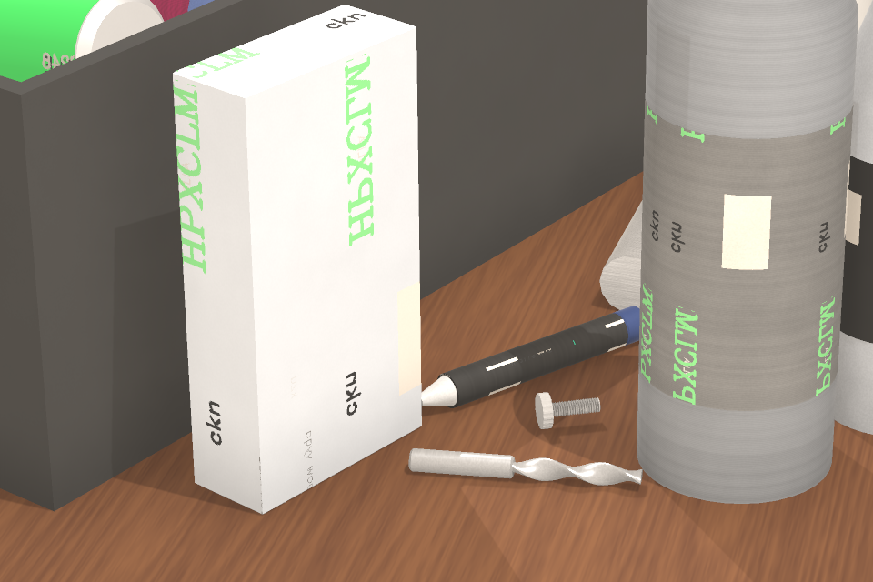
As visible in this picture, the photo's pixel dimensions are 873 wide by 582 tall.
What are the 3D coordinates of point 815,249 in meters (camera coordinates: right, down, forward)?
(0.138, -0.015, 1.042)

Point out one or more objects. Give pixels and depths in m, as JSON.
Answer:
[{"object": "marker", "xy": [534, 359], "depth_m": 1.163}, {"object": "box", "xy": [300, 252], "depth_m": 1.048}]

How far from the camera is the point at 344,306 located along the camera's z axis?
107.7 centimetres

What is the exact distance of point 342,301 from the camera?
42.34 inches

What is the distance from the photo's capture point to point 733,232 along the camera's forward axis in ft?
3.384

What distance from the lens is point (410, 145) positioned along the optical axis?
108.0 centimetres

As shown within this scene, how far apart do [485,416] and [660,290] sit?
117 mm

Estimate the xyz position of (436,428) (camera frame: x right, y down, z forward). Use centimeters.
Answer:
(0.0, 5.5, 113.6)

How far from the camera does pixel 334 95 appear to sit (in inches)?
40.84

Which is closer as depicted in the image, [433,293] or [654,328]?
[654,328]

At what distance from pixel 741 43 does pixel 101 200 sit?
0.797 ft

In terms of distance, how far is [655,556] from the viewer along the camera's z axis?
104.8 centimetres

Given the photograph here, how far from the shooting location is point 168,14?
1.462 m

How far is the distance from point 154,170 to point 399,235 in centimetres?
9.7

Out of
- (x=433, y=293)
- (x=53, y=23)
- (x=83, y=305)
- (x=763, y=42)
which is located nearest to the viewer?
(x=763, y=42)

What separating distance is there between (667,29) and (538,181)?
28.0 cm

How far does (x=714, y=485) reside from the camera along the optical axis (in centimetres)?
107.9
